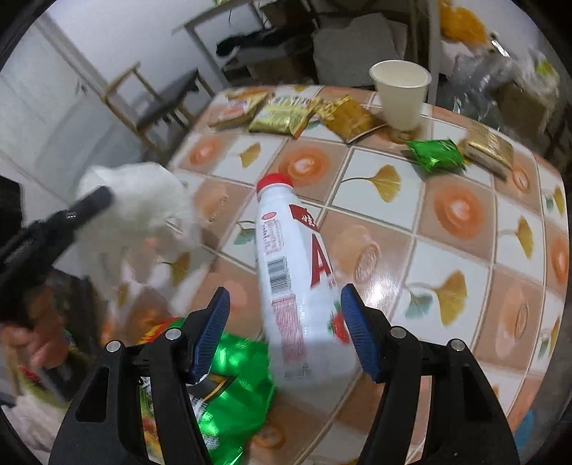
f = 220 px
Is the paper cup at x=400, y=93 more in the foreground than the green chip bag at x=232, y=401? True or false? false
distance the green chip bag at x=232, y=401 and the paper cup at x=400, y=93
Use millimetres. ~359 millimetres
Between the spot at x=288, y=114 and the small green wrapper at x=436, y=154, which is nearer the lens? It looks like the small green wrapper at x=436, y=154 is nearer.
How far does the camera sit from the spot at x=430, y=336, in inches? 5.8 inches.
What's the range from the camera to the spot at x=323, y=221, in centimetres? It's about 23.1 centimetres away.
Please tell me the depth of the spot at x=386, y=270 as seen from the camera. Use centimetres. About 18.8 centimetres from the camera.
